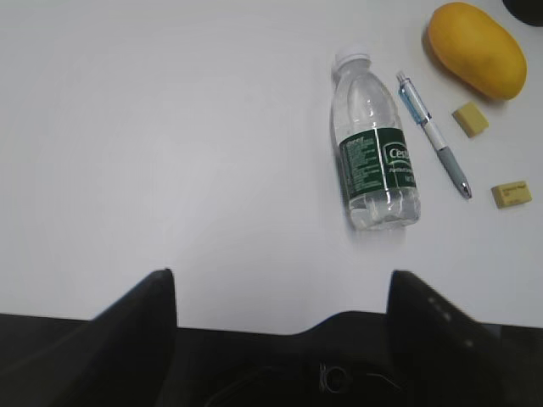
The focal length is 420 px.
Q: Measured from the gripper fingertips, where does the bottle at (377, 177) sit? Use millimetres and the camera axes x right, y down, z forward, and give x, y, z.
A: [86, -41, 227]
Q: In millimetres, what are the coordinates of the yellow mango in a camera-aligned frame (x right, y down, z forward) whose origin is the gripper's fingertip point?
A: [193, -176, 294]
